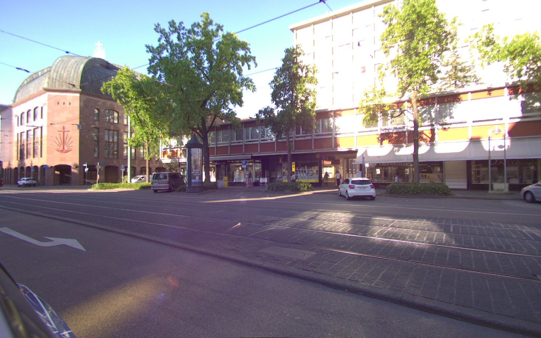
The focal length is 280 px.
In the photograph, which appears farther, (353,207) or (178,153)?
(178,153)

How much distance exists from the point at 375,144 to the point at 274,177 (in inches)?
618

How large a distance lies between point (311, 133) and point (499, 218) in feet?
57.1

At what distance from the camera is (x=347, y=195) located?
18598mm

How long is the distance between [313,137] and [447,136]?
11.8m

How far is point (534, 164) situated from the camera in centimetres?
2525

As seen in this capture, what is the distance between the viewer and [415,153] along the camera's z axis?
23963mm

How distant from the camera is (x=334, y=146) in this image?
28296mm

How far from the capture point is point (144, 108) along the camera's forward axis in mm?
34056

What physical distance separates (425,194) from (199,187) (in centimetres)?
1817

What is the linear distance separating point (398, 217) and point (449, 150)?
1721 cm

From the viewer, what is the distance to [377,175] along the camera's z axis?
30.6 metres

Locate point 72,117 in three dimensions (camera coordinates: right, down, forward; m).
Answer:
(-33.70, -8.56, 48.88)

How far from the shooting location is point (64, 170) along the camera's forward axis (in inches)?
2114

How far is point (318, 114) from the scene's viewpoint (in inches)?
1153

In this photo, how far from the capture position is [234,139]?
35.2 metres

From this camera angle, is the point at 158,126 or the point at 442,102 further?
the point at 158,126

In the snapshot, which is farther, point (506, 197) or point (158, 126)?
point (158, 126)

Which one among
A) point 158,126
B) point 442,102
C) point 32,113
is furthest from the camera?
point 32,113

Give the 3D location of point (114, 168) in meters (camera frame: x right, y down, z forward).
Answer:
(-29.49, -0.03, 54.76)

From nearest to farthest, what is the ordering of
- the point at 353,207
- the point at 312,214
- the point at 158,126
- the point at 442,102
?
the point at 312,214 < the point at 353,207 < the point at 442,102 < the point at 158,126

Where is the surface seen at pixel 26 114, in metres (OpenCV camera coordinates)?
(-46.70, -10.12, 54.76)

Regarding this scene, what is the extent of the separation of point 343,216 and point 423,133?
18791 mm
